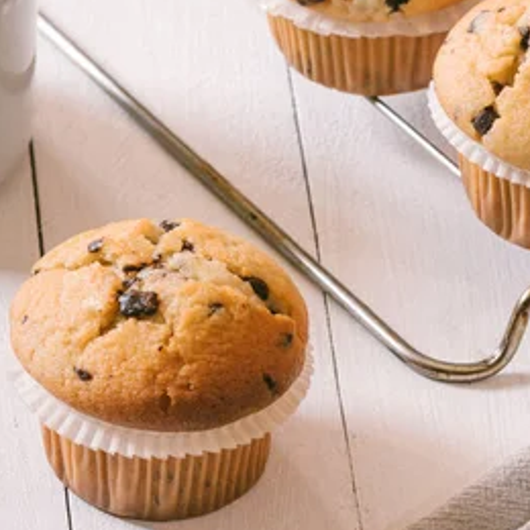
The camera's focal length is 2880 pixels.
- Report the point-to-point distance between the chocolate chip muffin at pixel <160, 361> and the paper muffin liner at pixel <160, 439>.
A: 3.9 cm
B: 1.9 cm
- B
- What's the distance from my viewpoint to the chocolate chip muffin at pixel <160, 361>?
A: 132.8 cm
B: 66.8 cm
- B
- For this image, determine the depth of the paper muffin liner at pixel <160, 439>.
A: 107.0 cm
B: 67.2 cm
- B
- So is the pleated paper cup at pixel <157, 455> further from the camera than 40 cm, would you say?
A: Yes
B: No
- A
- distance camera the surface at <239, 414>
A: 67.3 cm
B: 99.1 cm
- A
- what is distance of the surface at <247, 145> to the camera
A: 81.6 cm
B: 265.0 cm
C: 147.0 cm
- A
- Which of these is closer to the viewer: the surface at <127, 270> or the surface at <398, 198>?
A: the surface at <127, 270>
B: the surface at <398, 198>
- A
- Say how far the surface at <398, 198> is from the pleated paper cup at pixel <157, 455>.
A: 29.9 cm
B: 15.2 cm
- B
